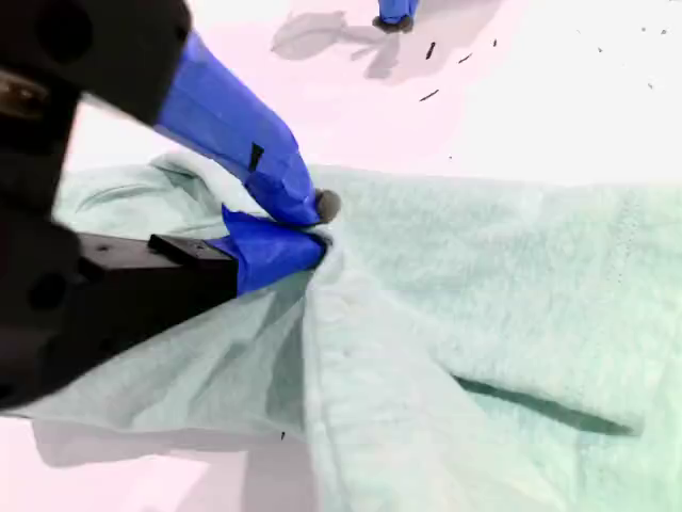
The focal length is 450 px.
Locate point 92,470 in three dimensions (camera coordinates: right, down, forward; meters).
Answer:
(-0.105, 0.095, 0.182)

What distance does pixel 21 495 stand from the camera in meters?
0.186

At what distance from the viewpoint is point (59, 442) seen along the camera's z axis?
193mm

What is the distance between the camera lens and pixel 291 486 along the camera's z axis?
0.153 metres

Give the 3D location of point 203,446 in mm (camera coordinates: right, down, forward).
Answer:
(-59, 80, 169)

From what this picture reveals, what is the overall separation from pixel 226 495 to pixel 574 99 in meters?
0.231

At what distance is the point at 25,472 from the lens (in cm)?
19.2

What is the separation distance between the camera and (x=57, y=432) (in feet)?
0.642

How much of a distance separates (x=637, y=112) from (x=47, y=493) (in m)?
0.295

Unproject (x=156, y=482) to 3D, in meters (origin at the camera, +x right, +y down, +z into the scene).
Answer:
(-0.075, 0.094, 0.170)

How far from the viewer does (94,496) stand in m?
0.175

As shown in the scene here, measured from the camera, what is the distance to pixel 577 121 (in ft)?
0.692

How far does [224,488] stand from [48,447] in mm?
88

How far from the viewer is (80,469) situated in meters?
0.184

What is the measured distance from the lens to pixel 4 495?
188mm

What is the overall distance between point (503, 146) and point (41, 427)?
244 millimetres
